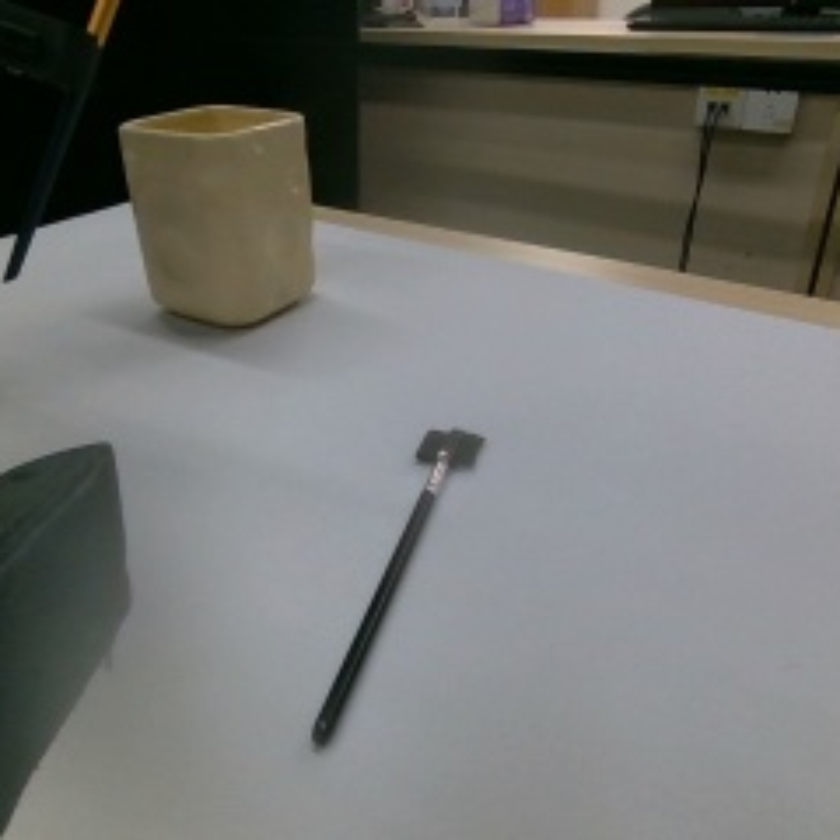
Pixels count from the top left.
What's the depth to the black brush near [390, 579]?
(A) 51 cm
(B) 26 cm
B
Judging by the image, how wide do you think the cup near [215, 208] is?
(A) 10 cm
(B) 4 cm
A
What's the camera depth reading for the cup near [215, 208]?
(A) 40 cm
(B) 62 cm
A
